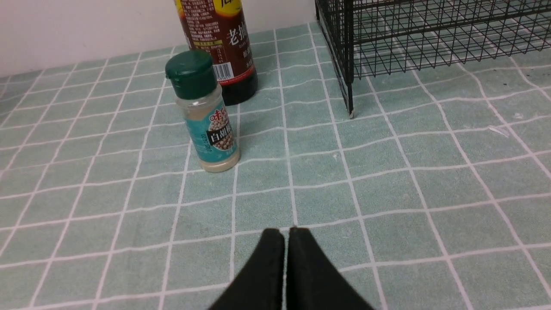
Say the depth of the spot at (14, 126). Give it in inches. Approximately 18.1 in.
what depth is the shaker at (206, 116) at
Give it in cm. About 30.9 cm from the camera.
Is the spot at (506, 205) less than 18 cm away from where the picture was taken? nope
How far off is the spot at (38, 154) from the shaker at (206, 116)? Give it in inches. It comes to 8.7 in.
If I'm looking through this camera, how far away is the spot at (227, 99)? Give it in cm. Around 42.1 cm.
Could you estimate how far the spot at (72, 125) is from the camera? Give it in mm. About 443 mm.
